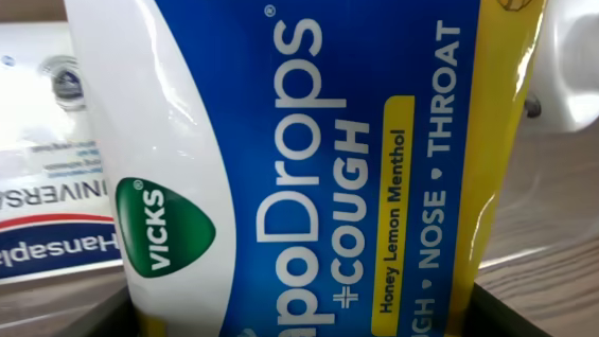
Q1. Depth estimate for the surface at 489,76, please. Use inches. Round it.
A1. 2 inches

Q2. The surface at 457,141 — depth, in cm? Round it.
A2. 6 centimeters

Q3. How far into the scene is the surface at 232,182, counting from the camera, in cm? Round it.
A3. 6 centimeters

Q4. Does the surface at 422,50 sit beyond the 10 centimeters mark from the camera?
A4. no

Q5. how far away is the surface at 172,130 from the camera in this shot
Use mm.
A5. 60 millimeters

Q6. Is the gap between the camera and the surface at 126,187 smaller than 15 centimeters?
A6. yes

